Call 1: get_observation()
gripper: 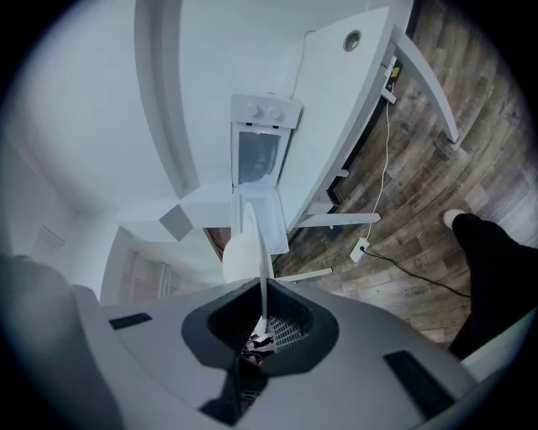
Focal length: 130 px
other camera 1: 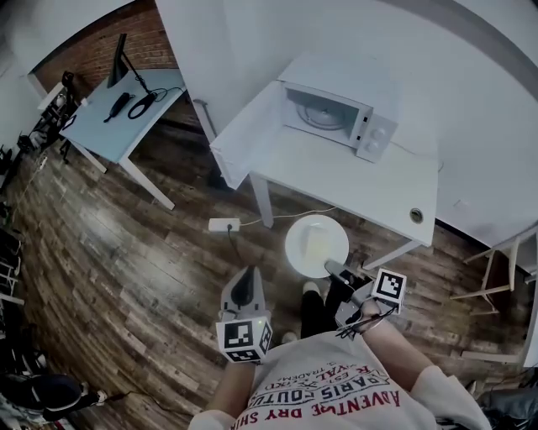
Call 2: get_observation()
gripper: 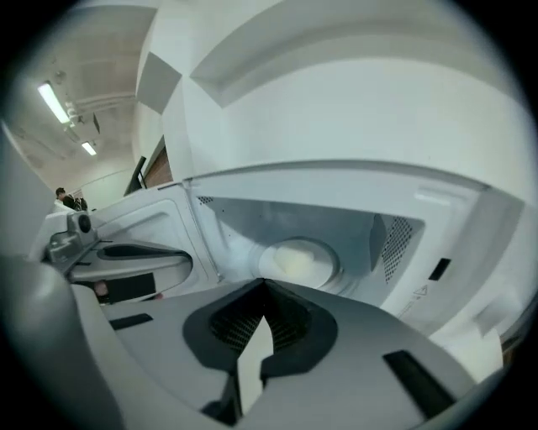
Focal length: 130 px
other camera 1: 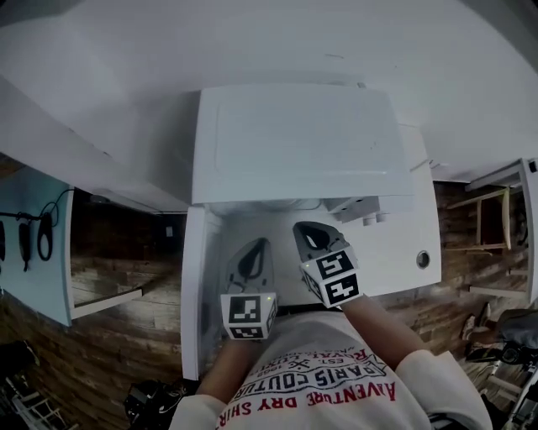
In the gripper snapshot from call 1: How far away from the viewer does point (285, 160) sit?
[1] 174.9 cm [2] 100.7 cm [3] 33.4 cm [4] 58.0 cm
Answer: 4
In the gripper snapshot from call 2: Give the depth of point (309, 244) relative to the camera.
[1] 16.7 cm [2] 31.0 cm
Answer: 2
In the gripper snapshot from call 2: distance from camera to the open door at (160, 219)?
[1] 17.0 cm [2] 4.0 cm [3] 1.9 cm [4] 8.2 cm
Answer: 1
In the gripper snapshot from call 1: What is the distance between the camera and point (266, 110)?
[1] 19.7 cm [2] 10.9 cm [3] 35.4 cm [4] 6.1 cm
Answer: 3
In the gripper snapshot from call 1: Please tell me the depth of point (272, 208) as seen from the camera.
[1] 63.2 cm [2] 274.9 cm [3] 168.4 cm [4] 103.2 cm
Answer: 1
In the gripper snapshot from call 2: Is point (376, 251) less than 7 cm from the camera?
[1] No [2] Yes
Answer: 1
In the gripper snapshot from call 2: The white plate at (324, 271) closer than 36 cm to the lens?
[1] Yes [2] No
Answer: 1
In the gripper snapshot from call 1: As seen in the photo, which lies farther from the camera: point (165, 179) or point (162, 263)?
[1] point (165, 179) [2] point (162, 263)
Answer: 2
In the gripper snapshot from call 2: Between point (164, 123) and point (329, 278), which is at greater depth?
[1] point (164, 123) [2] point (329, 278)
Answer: 1
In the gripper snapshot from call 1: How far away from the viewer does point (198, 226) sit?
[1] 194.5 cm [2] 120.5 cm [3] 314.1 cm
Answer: 2
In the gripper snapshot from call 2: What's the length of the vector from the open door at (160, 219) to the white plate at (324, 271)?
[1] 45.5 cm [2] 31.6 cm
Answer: 2
